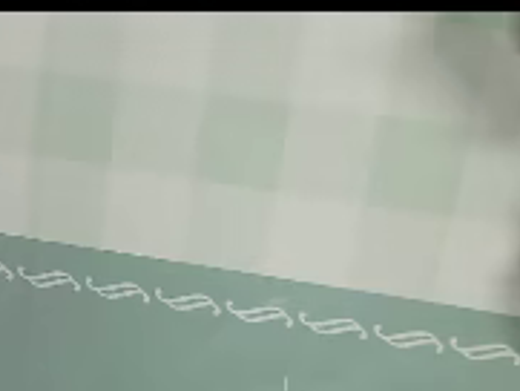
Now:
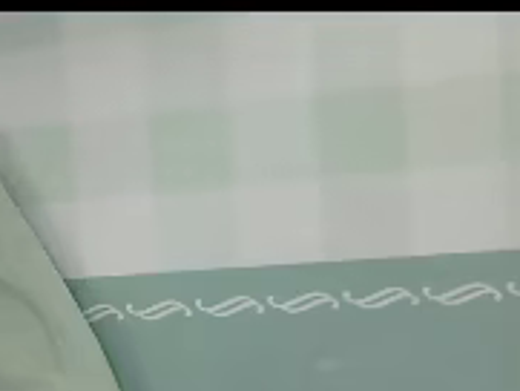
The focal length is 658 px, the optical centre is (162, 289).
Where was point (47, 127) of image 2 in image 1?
[252, 108]
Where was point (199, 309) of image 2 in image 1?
[367, 333]
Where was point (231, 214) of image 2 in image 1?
[427, 246]
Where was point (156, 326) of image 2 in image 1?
[317, 340]
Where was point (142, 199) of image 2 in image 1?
[337, 209]
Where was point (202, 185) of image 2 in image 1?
[406, 210]
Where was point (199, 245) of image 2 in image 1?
[385, 270]
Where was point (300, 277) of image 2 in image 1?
[480, 325]
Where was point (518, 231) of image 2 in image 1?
out of view
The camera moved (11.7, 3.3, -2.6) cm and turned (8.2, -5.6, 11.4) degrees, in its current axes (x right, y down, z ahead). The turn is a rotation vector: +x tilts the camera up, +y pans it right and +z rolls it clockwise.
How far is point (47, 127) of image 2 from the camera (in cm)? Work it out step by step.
Same point in image 1: (252, 108)
Lens distortion: small
With the camera's turn undone = (252, 108) rotated by (-8.2, 5.6, -11.4) degrees = (286, 183)
Disparity in x = 286 - 47 = 239 px
Pixels from centre = 286 - 162 = 124 px
Depth = (focal length * move right - pixels from centre * move ahead) / disparity = (658 * 11.7 - 124 * (-2.6)) / 239 = (7698.6 - (-322.4)) / 239 = 8021 / 239 = 33.6 cm
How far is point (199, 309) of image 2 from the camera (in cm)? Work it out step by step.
Same point in image 1: (367, 333)
Lens distortion: small
With the camera's turn undone = (367, 333) rotated by (-8.2, 5.6, -11.4) degrees = (458, 381)
Disparity in x = 458 - 199 = 259 px
Pixels from centre = 458 - 162 = 296 px
Depth = (focal length * move right - pixels from centre * move ahead) / disparity = (658 * 11.7 - 296 * (-2.6)) / 259 = (7698.6 - (-769.6)) / 259 = 8468.2 / 259 = 32.7 cm
